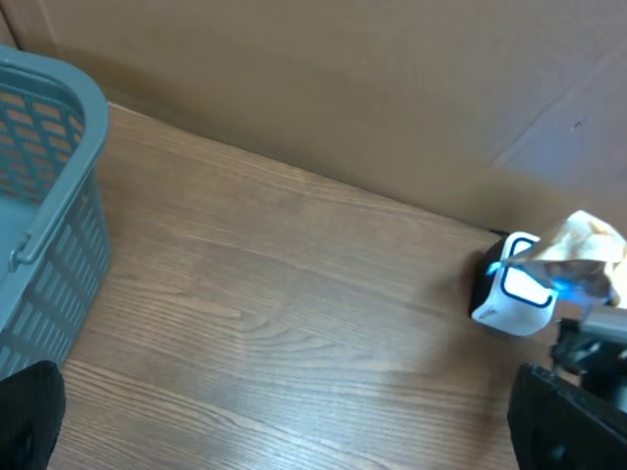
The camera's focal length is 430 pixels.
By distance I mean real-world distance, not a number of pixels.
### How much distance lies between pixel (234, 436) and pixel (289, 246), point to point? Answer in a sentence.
The distance of pixel (234, 436) from pixel (289, 246) is about 10.5 inches.

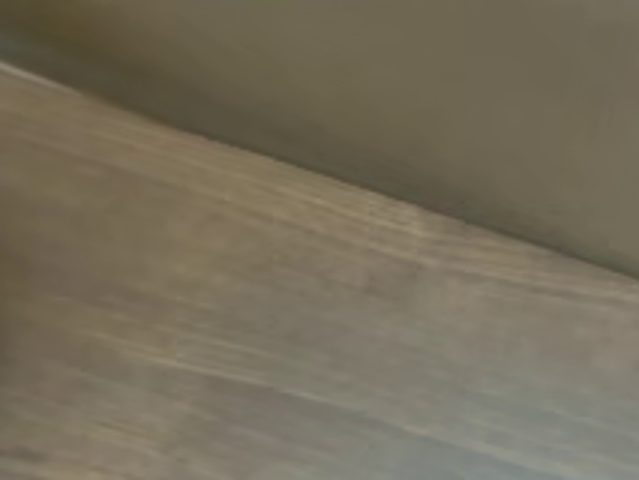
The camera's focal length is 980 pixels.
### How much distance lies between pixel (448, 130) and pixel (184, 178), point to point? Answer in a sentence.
The distance of pixel (448, 130) from pixel (184, 178) is about 7.3 inches.

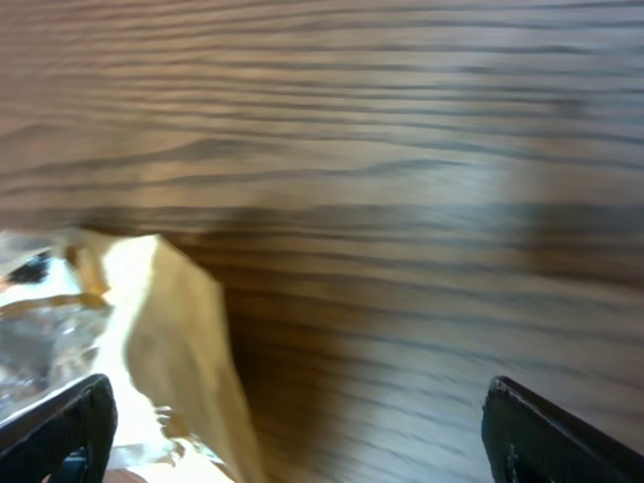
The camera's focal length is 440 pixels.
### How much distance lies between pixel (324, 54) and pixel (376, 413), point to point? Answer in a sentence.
The distance of pixel (324, 54) from pixel (376, 413) is about 4.7 inches.

